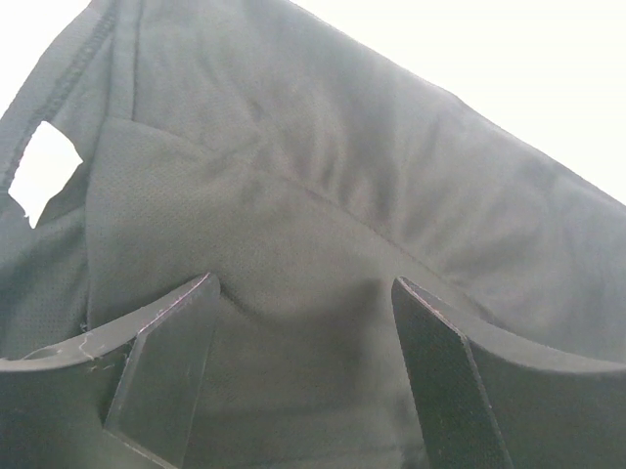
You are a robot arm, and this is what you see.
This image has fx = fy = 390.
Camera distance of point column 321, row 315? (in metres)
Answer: 0.162
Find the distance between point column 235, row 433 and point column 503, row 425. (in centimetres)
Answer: 10.4
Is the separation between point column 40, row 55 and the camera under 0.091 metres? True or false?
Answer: False
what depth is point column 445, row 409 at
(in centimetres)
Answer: 9.2
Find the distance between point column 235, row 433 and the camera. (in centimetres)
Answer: 14.1
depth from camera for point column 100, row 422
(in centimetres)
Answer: 6.8
